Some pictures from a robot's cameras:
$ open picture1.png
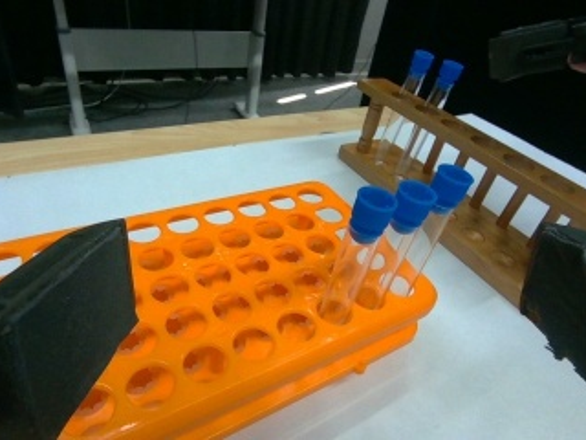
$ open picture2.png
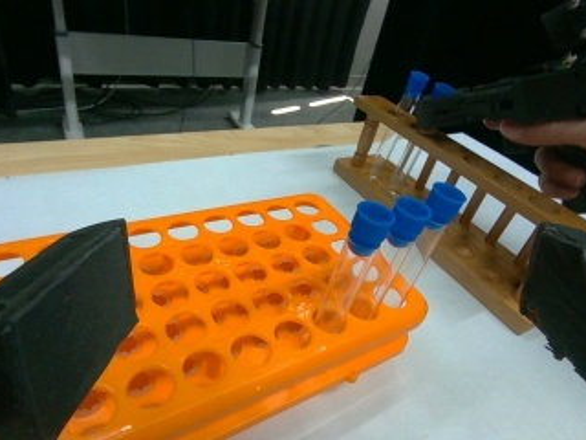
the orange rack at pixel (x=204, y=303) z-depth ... 19.5 cm
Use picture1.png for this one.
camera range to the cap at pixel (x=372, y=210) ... 15.0 cm
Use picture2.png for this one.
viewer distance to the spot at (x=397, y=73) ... 144.3 cm
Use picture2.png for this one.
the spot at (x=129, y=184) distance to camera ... 34.4 cm
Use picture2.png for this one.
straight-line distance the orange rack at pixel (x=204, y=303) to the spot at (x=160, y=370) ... 4.0 cm
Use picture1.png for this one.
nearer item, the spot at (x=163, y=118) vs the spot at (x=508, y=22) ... the spot at (x=508, y=22)
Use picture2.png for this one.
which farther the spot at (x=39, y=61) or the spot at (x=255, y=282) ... the spot at (x=39, y=61)
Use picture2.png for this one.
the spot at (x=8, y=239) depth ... 26.6 cm
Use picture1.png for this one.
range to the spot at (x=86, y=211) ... 29.8 cm
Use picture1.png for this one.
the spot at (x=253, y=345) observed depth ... 18.2 cm
